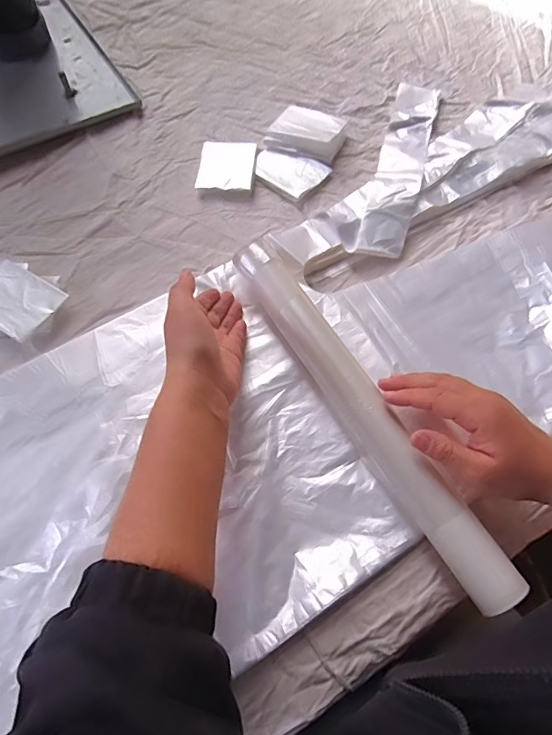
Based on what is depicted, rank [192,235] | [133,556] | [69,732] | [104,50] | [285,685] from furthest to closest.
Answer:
[104,50] → [192,235] → [285,685] → [133,556] → [69,732]

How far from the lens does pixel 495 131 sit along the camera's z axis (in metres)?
0.536

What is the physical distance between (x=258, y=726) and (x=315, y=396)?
25.0 centimetres

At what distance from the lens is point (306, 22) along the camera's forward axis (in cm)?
64.1

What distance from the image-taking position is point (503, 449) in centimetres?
30.8

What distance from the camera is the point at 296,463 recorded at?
1.257ft

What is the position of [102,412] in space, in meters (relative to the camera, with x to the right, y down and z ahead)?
(-0.151, 0.039, 0.392)

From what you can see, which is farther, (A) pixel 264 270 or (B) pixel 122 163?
(B) pixel 122 163

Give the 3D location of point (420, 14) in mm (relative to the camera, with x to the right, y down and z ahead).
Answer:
(209, -512, 648)

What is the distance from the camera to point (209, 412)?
0.997ft

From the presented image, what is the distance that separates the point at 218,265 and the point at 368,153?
9.27 inches

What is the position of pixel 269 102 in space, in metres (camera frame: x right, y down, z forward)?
(-0.008, -0.342, 0.576)

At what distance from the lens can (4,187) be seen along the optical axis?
20.11 inches

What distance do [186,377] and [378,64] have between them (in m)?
0.549

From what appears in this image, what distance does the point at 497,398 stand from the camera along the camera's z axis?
33.1cm

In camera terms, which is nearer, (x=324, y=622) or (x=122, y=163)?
(x=324, y=622)

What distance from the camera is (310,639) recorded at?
1.103 feet

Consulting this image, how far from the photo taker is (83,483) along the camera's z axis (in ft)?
1.202

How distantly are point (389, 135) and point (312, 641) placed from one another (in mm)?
542

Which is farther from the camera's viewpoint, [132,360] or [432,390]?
[132,360]

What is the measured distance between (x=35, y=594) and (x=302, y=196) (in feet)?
1.484

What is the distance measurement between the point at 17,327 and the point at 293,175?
33.4cm

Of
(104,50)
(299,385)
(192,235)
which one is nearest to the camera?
(299,385)
